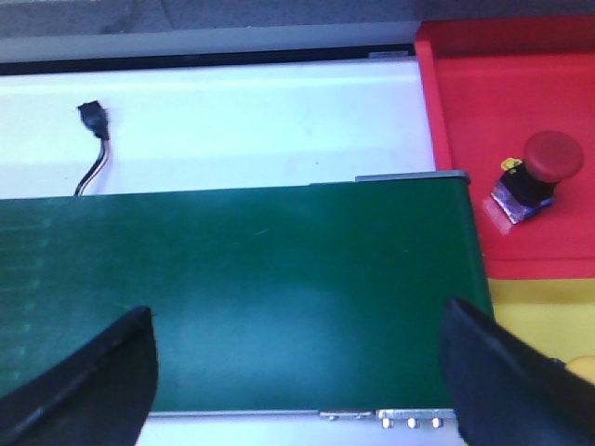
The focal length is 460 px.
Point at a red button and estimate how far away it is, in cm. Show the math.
Location: (554, 157)
Edge pixels: (554, 131), (554, 182)
Size in pixels = 182 - 131 = 51 px
True size ≈ 3.7 cm
Distance = focal length × true size / size in pixels = 460 × 3.7 / 51 = 33.4 cm
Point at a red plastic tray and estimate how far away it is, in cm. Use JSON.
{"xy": [505, 79], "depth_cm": 42.2}
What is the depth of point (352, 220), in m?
0.310
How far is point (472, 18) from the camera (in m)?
0.381
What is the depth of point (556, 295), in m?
0.335
